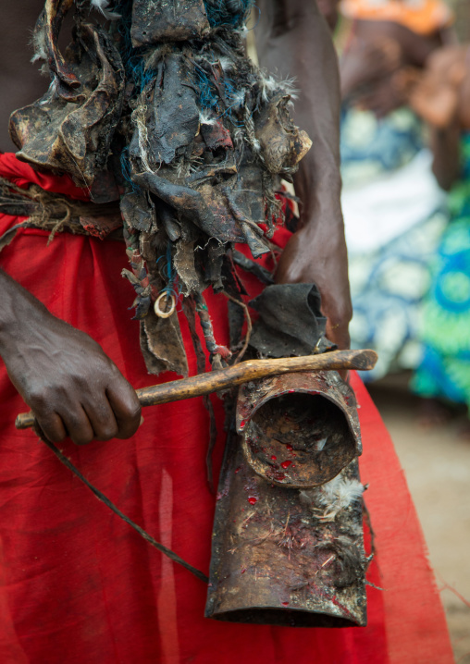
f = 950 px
How long does the wooden stick measure from end to end?
=> 0.330 m
